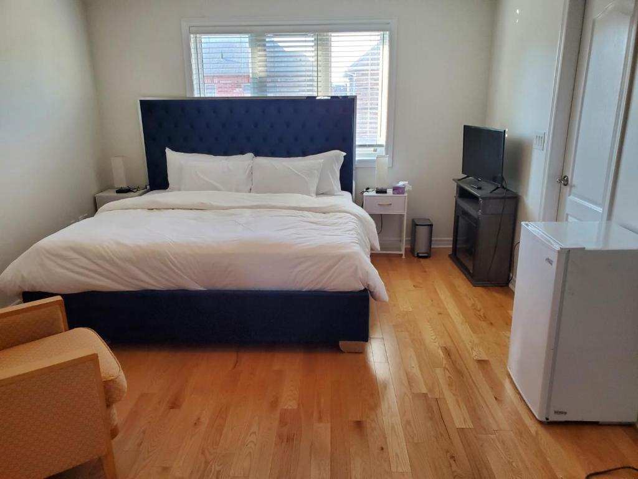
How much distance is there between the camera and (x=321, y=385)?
2.45 m

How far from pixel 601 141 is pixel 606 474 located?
5.68ft

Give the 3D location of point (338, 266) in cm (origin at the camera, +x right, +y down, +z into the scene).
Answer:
(11, 15, 262)

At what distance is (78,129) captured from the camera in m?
4.18

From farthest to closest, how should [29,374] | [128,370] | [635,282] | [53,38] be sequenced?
[53,38]
[128,370]
[635,282]
[29,374]

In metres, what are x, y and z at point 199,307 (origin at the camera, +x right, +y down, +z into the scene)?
(-0.70, 0.40, 2.68)

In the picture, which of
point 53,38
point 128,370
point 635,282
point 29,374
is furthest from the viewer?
point 53,38

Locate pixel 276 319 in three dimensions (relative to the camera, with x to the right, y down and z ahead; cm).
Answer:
(-25, 46, 268)

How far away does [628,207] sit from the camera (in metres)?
2.29

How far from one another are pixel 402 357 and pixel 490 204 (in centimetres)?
156

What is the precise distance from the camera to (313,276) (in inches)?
104

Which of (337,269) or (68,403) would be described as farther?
(337,269)

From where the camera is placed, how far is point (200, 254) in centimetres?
264

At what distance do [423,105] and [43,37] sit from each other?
3.29 metres

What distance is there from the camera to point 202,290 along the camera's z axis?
2.67m

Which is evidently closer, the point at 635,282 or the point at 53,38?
the point at 635,282

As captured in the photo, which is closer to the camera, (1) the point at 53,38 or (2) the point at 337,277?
(2) the point at 337,277

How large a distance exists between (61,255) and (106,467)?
4.45 ft

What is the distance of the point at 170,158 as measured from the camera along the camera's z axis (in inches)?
168

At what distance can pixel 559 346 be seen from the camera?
2029 mm

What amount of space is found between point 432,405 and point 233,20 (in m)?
3.73

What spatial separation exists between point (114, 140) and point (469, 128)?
3399 millimetres

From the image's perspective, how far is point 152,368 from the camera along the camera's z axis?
103 inches
